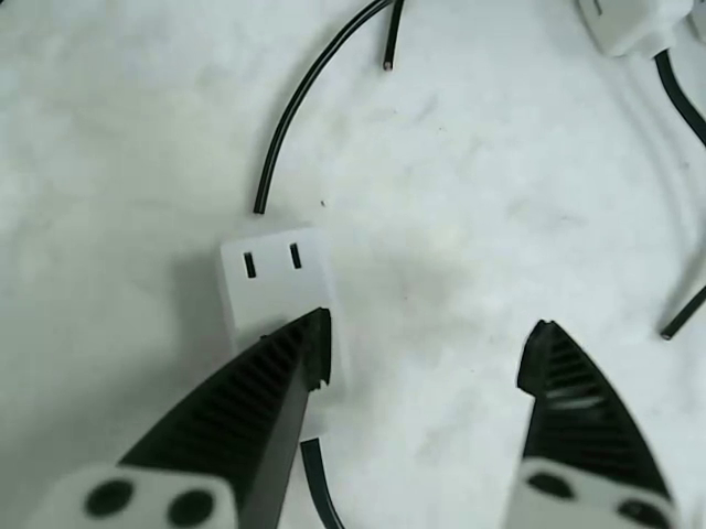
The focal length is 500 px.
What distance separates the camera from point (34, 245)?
144mm

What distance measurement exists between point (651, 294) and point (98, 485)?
0.565 ft

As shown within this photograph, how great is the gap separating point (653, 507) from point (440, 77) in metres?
0.146

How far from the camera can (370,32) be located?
17.8cm

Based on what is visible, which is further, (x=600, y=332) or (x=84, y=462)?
(x=600, y=332)

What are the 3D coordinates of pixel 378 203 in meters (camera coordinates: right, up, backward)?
(0.010, 0.018, -0.164)

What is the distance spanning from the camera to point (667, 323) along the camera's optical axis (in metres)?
0.170

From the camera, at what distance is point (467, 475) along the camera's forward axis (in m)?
0.149

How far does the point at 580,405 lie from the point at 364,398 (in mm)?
68

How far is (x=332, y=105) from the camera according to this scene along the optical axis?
169mm

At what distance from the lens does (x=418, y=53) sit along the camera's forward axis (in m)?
0.179

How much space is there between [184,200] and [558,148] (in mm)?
129

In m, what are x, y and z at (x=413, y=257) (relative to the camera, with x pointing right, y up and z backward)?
(0.021, 0.000, -0.161)

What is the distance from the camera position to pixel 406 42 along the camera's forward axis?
179mm

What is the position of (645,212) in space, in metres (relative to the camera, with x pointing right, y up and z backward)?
(0.106, 0.016, -0.178)

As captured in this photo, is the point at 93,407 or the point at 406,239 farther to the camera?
the point at 406,239

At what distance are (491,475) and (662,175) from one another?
0.123m

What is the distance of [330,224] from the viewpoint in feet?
0.524

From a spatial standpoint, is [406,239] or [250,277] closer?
[250,277]

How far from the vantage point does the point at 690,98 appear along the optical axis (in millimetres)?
191
